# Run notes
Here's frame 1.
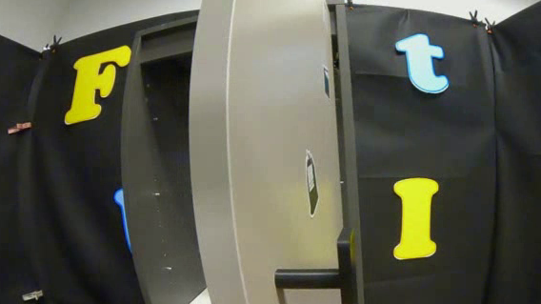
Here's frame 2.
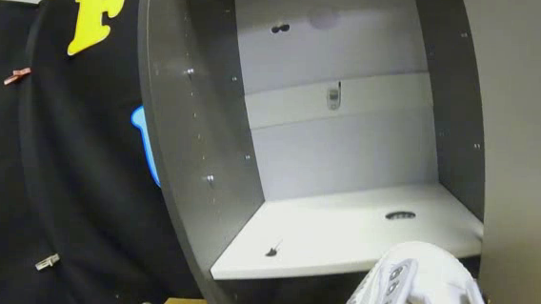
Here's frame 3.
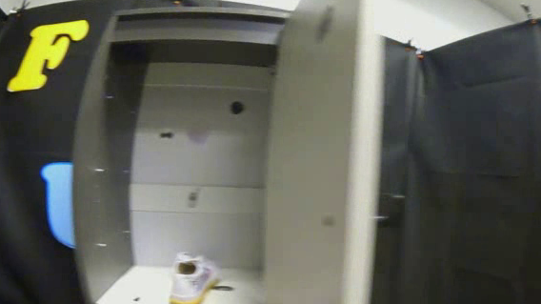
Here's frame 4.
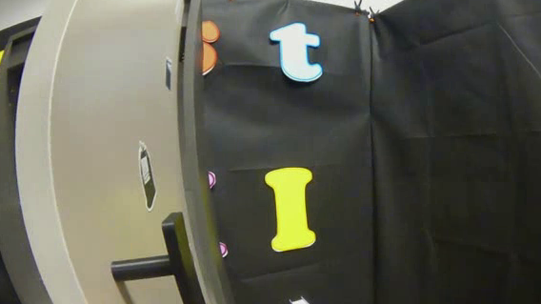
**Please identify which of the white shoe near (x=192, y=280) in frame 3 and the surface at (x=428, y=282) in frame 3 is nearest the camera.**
The white shoe near (x=192, y=280) in frame 3.

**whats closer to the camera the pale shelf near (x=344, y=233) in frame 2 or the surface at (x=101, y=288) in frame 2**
The pale shelf near (x=344, y=233) in frame 2.

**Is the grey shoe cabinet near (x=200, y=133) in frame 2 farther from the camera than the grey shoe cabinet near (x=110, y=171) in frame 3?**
No.

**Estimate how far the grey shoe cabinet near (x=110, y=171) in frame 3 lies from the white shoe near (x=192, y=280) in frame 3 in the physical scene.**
32.1 centimetres.

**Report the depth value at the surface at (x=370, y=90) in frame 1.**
94.7 centimetres.

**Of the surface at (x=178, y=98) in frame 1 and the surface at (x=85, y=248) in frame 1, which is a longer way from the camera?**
The surface at (x=85, y=248) in frame 1.

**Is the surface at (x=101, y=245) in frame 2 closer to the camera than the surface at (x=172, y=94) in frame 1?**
No.

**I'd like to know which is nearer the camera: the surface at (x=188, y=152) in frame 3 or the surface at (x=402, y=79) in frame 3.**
The surface at (x=188, y=152) in frame 3.

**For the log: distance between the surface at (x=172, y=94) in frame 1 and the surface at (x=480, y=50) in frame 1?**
102.0 centimetres.

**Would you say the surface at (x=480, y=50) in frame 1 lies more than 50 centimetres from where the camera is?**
Yes.

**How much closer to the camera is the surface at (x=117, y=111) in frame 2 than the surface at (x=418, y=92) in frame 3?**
41.2 centimetres.

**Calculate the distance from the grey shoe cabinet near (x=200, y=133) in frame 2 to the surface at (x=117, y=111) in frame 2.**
47.7 centimetres.

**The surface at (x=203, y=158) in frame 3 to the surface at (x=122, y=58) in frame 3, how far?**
35.6 centimetres.

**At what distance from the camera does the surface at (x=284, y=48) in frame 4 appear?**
102.1 centimetres.

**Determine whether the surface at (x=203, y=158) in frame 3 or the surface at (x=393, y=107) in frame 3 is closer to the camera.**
The surface at (x=203, y=158) in frame 3.

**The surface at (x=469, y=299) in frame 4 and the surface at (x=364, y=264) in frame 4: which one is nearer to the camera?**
The surface at (x=469, y=299) in frame 4.

